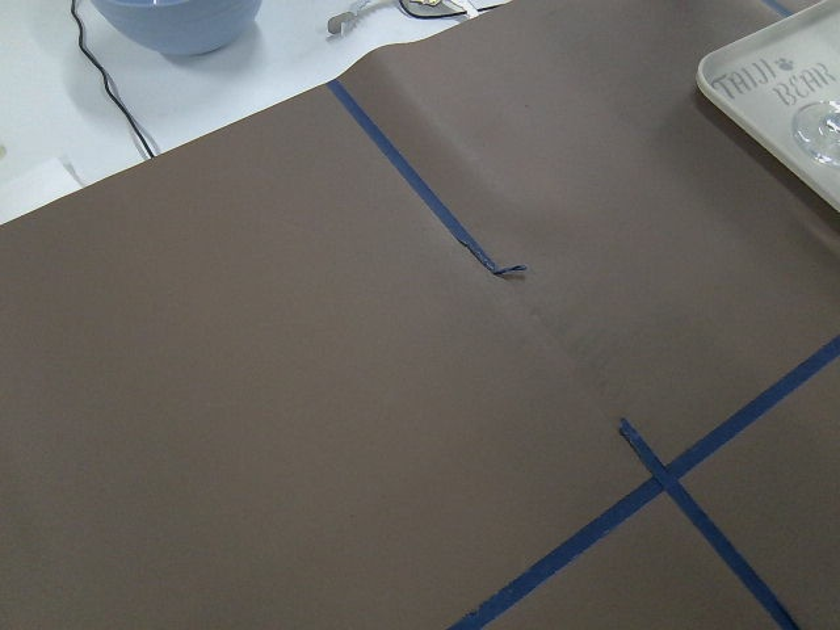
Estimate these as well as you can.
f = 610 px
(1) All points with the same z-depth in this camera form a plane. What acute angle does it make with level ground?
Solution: 29 deg
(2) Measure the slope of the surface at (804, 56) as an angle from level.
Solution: 1 deg
